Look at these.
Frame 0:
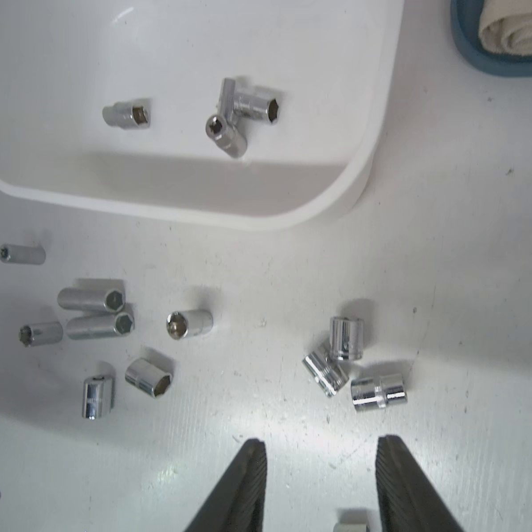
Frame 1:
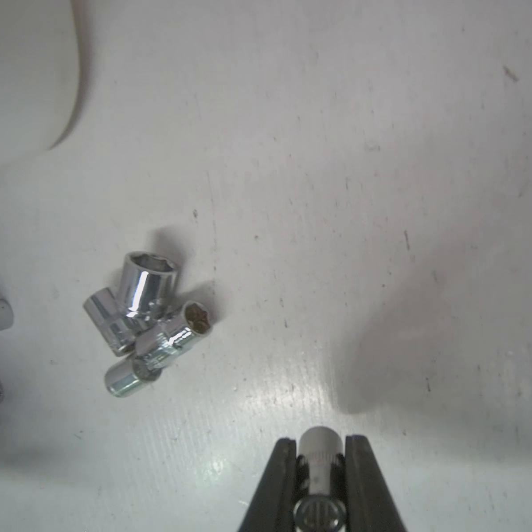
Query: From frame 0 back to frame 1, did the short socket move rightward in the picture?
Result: No
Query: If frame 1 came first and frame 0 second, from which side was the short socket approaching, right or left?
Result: Left
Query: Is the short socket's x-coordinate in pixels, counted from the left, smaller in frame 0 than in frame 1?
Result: No
